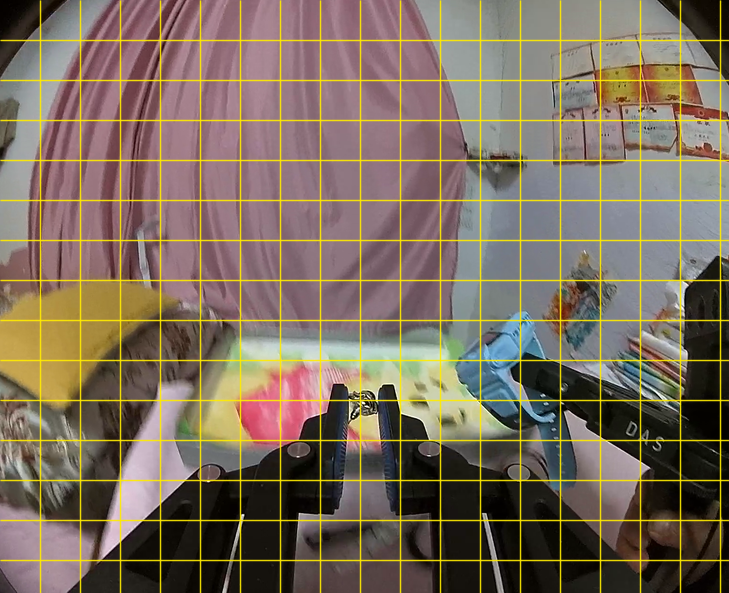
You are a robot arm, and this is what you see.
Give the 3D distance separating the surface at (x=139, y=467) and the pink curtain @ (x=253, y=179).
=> 1.22 m
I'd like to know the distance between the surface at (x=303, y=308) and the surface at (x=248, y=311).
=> 0.26 m
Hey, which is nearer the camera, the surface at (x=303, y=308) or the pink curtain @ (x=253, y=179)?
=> the pink curtain @ (x=253, y=179)
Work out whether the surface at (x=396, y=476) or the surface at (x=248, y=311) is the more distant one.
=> the surface at (x=248, y=311)
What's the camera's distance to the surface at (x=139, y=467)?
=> 0.15 m
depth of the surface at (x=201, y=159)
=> 1.05 m
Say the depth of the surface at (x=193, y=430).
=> 0.21 m
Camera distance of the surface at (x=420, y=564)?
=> 0.13 m
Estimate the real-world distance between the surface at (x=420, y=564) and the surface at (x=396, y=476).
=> 0.15 m
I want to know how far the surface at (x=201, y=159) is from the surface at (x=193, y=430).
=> 1.25 m
